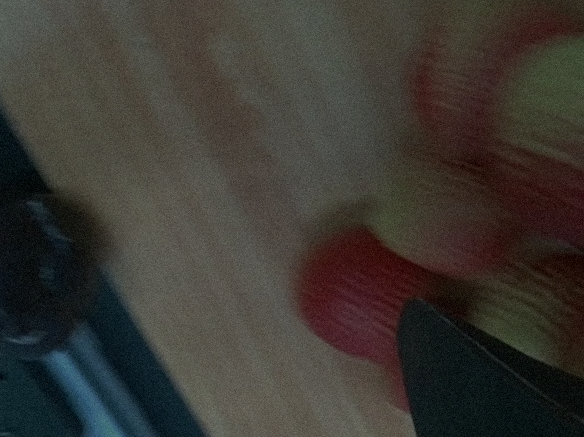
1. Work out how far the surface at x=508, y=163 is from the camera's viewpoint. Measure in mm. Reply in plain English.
It's roughly 143 mm from the lens.
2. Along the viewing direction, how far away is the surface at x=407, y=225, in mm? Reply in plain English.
187 mm, roughly.
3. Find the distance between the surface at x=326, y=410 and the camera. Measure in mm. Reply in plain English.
The surface at x=326, y=410 sits about 277 mm away.
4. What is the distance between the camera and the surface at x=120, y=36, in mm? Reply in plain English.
I'd say 200 mm.
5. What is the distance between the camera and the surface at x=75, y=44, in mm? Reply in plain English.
I'd estimate 203 mm.
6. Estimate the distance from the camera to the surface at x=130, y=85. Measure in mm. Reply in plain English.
It's roughly 208 mm from the lens.
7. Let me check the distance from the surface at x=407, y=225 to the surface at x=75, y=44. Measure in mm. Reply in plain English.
Approximately 106 mm.
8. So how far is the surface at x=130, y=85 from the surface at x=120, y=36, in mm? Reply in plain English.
I get 15 mm.
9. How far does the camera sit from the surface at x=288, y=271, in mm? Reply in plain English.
Maybe 241 mm.
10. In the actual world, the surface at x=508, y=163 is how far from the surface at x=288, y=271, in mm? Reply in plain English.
Best guess: 110 mm.
